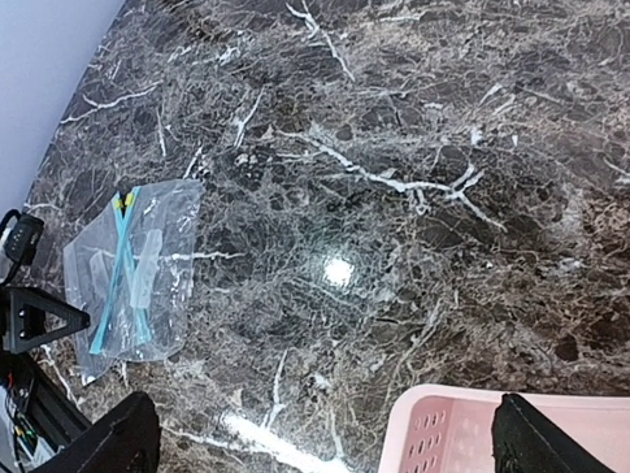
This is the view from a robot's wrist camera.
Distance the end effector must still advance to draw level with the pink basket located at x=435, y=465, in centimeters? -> 8.0 centimeters or so.
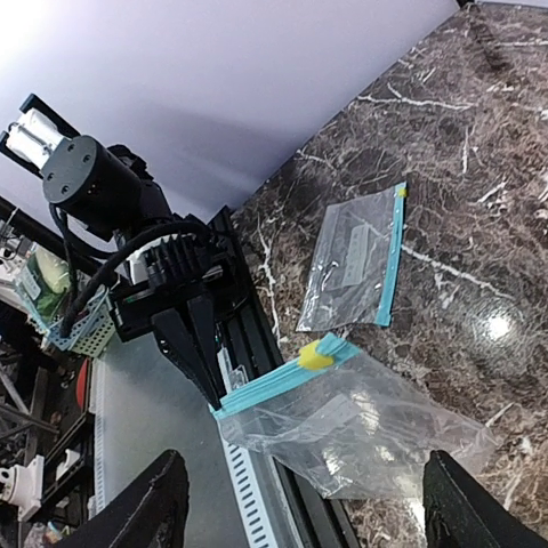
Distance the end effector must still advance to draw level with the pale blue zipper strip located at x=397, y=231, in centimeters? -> 37.7 centimeters or so.
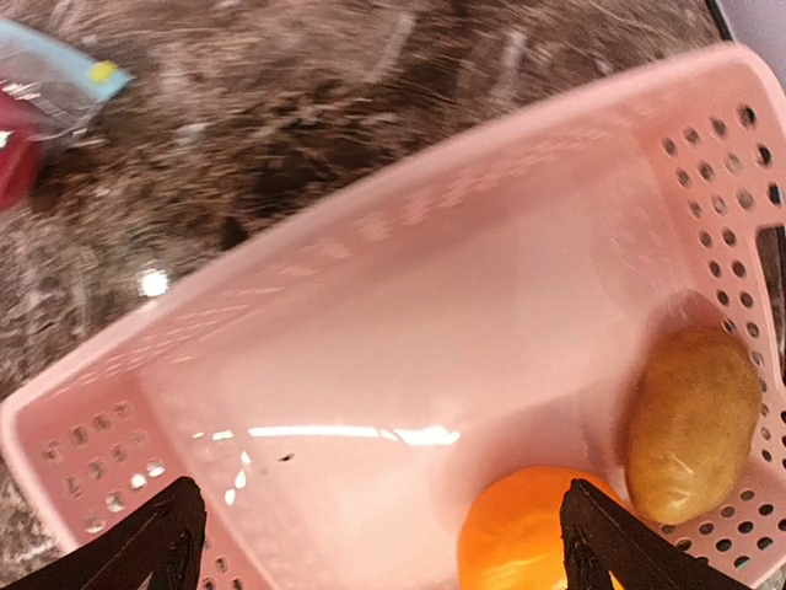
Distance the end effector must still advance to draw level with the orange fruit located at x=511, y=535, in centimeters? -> 2.2 centimeters or so.
